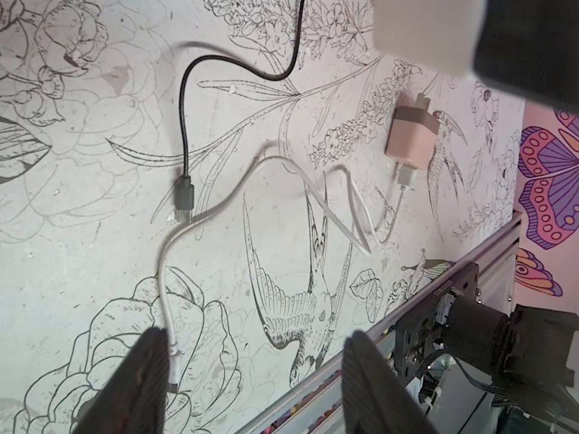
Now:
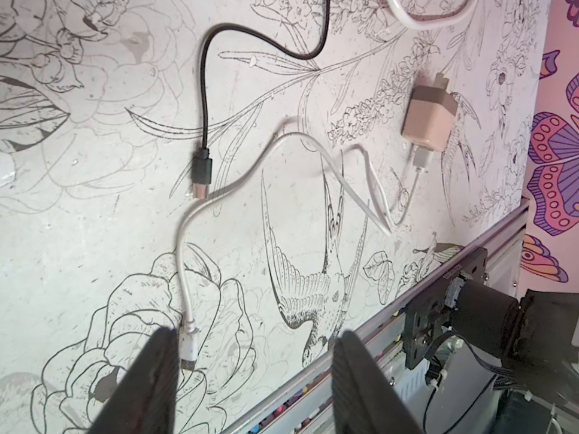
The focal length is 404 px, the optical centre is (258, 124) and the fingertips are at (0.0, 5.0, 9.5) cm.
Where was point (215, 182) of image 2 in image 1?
[197, 207]
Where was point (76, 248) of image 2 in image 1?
[59, 274]
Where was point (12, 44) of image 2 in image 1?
out of view
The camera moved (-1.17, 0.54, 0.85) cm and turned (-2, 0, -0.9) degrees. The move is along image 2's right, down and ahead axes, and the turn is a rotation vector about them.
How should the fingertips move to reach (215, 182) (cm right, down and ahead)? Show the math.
In image 1: (197, 207)
Lens distortion: small
Without the rotation = (197, 207) rotated by (2, 0, 0.9) degrees = (196, 191)
Disparity in x = 196 - 215 = -19 px
Pixels from centre = 196 - 258 = -62 px
Depth = (focal length × move right - pixels from centre × move ahead) / disparity = (404 × (-1.17) - (-62) × 0.85) / (-19) = (-472.68 - (-52.7)) / (-19) = -419.98 / (-19) = 22.1 cm
Right of the camera ≈ -2.4 cm
Down from the camera ≈ 3.0 cm
Offset = (right, down, depth) - fingertips = (-2.4, 3.0, 22.1) - (0.0, 5.0, 9.5) = (-2.4, -2.0, 12.6) cm
Would the fingertips close on that exact spot? no
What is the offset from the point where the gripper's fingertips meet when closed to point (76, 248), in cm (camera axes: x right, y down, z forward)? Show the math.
In image 1: (59, 274)
Lens distortion: small
Without the rotation = (59, 274) rotated by (2, 0, 0.9) degrees = (59, 255)
Disparity in x = 59 - 76 = -17 px
Pixels from centre = 59 - 258 = -199 px
Depth = (focal length × move right - pixels from centre × move ahead) / disparity = (404 × (-1.17) - (-199) × 0.85) / (-17) = (-472.68 - (-169.15)) / (-17) = -303.53 / (-17) = 17.9 cm
Right of the camera ≈ -8.0 cm
Down from the camera ≈ 5.1 cm
Offset = (right, down, depth) - fingertips = (-8.0, 5.1, 17.9) - (0.0, 5.0, 9.5) = (-8.0, 0.1, 8.4) cm
Would the fingertips close on that exact spot? no
